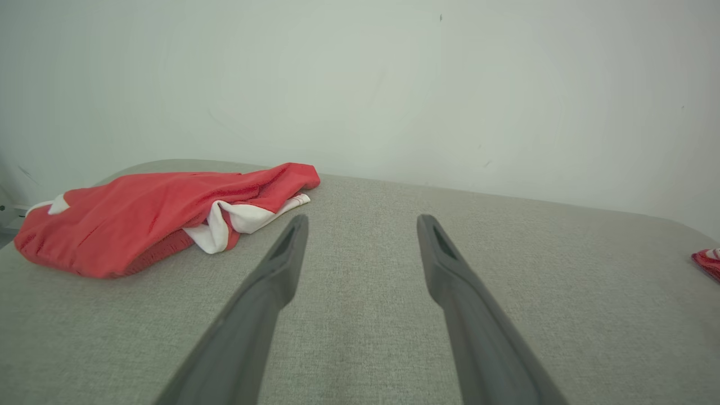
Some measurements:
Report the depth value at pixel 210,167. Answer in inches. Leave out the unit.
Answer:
15.8
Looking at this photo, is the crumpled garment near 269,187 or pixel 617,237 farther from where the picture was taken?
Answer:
pixel 617,237
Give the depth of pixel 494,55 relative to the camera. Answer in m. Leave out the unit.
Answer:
0.475
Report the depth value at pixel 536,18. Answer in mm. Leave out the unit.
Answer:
447
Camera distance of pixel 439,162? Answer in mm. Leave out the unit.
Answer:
574
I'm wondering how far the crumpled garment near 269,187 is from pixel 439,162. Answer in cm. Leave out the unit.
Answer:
37.7
